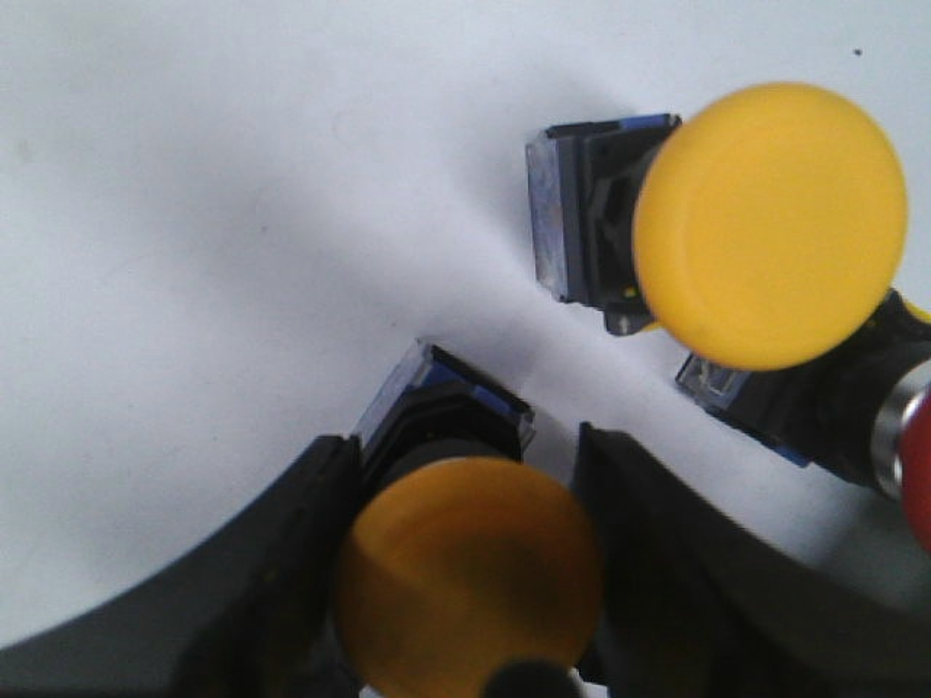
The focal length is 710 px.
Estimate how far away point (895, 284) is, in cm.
18.6
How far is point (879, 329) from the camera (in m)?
0.14
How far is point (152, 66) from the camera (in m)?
0.15
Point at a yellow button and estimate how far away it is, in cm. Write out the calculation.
Position in the image: (771, 217)
Endpoints: (705, 357), (835, 95)
Size in pixels = sqrt((835 - 705)^2 + (357 - 95)^2) = 292 px
Real size ≈ 3.8 cm
Distance from the camera = focal length * real size / size in pixels = 710 * 3.8 / 292 = 9.2 cm
